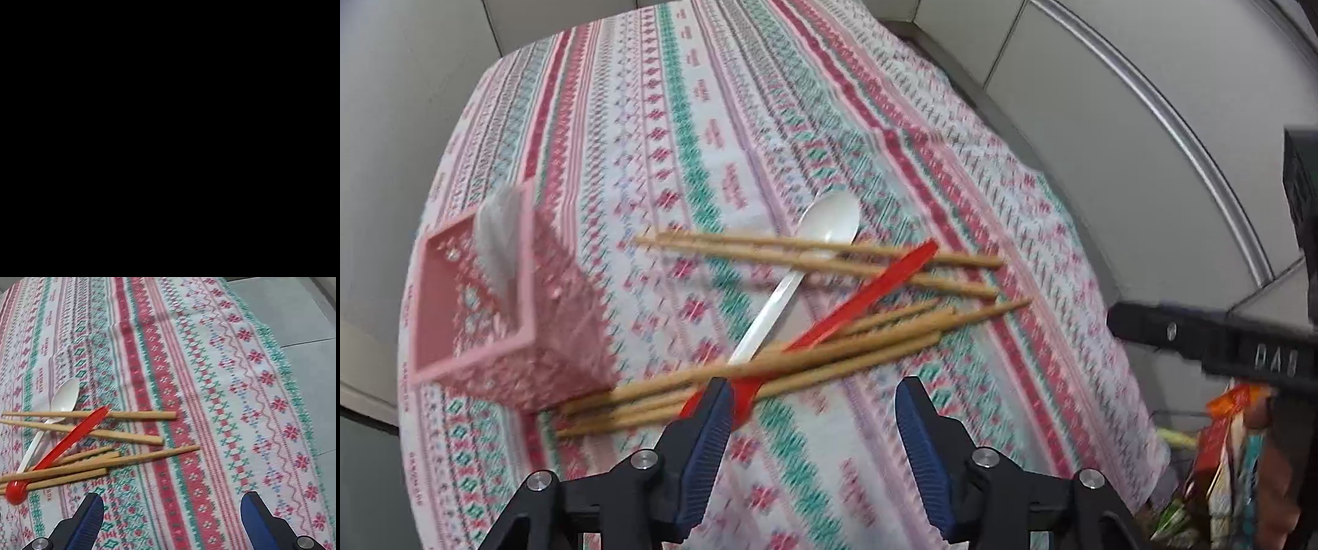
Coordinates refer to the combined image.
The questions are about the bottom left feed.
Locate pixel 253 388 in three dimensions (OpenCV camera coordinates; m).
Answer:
(0.081, -0.025, 0.215)

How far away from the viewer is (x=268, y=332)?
237 mm

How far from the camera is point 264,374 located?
218mm

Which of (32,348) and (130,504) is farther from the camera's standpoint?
(32,348)

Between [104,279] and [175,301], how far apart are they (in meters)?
0.162

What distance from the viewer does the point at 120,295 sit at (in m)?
0.320

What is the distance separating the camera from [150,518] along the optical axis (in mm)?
200

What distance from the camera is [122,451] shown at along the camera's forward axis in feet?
0.750

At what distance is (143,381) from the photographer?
0.250 metres

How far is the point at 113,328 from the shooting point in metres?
0.282

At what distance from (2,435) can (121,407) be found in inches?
7.88

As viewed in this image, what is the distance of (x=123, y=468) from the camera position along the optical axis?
8.76 inches

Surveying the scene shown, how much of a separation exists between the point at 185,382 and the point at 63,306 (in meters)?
0.280

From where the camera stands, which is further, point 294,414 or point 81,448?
point 81,448

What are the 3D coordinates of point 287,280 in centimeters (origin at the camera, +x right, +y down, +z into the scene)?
(40.7, -47.4, 65.7)

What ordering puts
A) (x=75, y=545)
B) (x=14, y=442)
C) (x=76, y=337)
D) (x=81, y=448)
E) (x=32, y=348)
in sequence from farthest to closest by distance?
(x=32, y=348) → (x=76, y=337) → (x=14, y=442) → (x=81, y=448) → (x=75, y=545)

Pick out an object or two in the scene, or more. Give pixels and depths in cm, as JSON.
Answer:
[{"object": "tablecloth", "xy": [172, 348], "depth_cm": 25.5}]

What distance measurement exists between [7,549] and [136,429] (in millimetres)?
243
